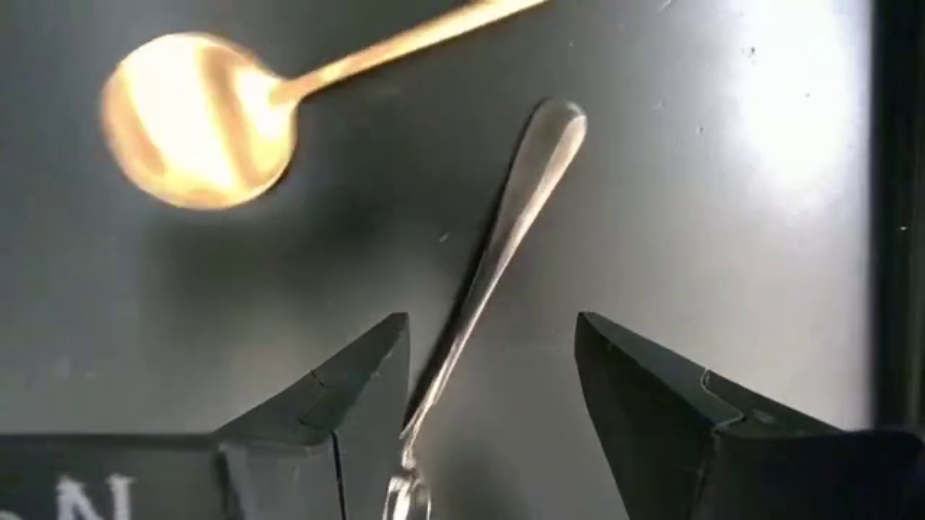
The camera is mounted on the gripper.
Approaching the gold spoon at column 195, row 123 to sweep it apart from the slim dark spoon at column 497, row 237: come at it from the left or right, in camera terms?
right
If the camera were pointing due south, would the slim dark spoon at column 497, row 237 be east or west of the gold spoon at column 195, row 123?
west
